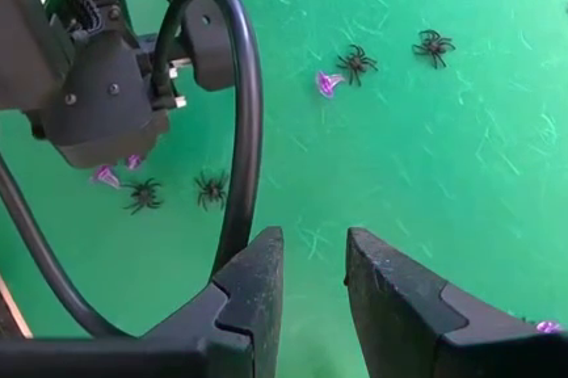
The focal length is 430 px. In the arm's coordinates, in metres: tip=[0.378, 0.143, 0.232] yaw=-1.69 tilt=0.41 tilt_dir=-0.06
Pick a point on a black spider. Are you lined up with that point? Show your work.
Black spider: pixel (357, 62)
Spot straight below the gripper: (304, 217)
Gap right in the image ≈ 0.043 m
Gap up in the image ≈ 0.127 m
Image right, in the arm's axes = (cos(yaw), sin(yaw)) = (cos(-1.69), sin(-1.69)) = (-0.119, -0.993)
Image up, in the arm's axes = (-sin(yaw), cos(yaw)) = (0.993, -0.119)
Move = gap right * image right + gap up * image up = 0.043 * (-0.119, -0.993) + 0.127 * (0.993, -0.119) = (0.121, -0.058) m
New position = tip + move = (0.378, 0.143) + (0.121, -0.058) = (0.499, 0.085) m
Length of the move = sqrt(0.121^2 + (-0.058)^2) = 0.134 m
Lined up (within 0.02 m)? 0.134 >= 0.02, so no
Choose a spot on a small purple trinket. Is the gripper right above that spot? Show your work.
Small purple trinket: pixel (328, 82)
Spot straight below the gripper: (304, 217)
Gap right in the image ≈ 0.019 m
Gap up in the image ≈ 0.111 m
Image right, in the arm's axes = (cos(yaw), sin(yaw)) = (cos(-1.69), sin(-1.69)) = (-0.119, -0.993)
Image up, in the arm's axes = (-sin(yaw), cos(yaw)) = (0.993, -0.119)
Move = gap right * image right + gap up * image up = 0.019 * (-0.119, -0.993) + 0.111 * (0.993, -0.119) = (0.108, -0.032) m
New position = tip + move = (0.378, 0.143) + (0.108, -0.032) = (0.486, 0.111) m
Length of the move = sqrt(0.108^2 + (-0.032)^2) = 0.113 m
Lined up (within 0.02 m)? 0.113 >= 0.02, so no
